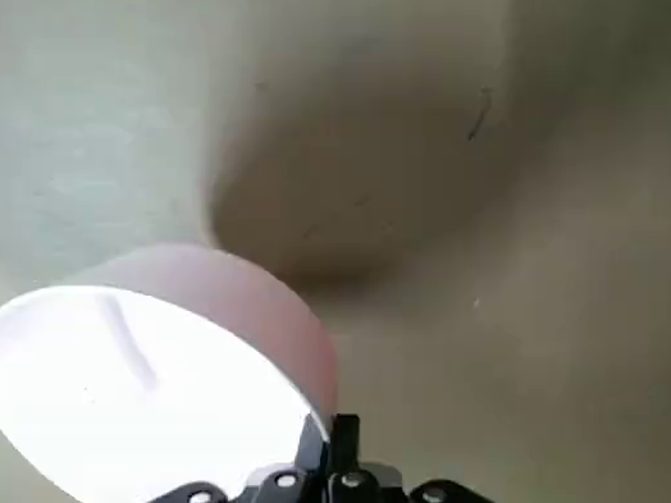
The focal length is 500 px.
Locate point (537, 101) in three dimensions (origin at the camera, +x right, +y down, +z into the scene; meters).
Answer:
(0.077, -0.057, 0.186)

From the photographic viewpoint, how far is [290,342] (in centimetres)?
13.6

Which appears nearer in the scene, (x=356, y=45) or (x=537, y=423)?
(x=356, y=45)

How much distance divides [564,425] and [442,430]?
7.1 centimetres

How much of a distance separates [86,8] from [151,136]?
1.92 inches

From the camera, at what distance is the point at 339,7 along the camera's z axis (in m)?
0.175

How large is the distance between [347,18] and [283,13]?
23 mm

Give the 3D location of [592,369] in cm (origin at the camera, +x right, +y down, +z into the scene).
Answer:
(13.8, 6.3, 25.6)

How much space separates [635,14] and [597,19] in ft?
0.043

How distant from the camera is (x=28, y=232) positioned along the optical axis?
23.7cm

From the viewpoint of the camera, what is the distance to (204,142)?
0.206 meters

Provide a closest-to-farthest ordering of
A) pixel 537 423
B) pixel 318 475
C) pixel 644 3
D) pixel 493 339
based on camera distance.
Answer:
1. pixel 318 475
2. pixel 644 3
3. pixel 493 339
4. pixel 537 423

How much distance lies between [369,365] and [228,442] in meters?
0.096

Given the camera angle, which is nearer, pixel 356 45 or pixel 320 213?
pixel 356 45

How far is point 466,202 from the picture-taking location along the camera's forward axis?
0.693ft

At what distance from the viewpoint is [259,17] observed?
0.588ft

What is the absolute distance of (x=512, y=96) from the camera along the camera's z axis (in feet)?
0.610

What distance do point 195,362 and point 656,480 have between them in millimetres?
303

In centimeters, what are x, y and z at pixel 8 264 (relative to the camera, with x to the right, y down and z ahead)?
(-15.9, 0.6, 24.9)

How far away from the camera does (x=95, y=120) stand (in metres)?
0.205

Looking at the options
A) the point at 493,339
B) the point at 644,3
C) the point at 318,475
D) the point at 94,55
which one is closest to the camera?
the point at 318,475

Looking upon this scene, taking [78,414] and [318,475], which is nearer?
[318,475]

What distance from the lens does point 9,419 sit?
0.502 feet
